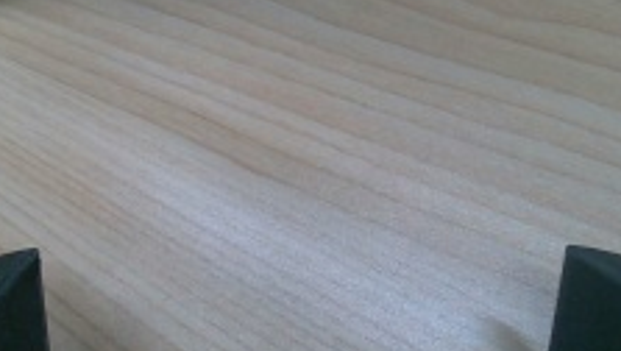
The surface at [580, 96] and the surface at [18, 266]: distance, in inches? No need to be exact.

5in.

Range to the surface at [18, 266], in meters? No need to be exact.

0.07m.

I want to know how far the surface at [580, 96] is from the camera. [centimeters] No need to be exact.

14cm.

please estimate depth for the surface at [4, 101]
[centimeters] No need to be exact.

12cm.

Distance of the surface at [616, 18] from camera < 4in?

No.

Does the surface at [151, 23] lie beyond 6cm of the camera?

Yes.

